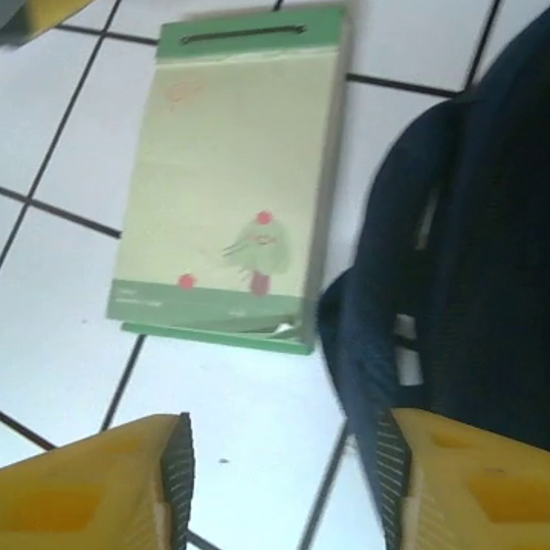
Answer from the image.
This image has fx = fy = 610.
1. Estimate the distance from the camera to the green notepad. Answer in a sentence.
The z-distance from the camera to the green notepad is 9.9 inches.
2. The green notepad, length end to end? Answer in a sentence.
The estimate for the length of the green notepad is 5.8 inches.
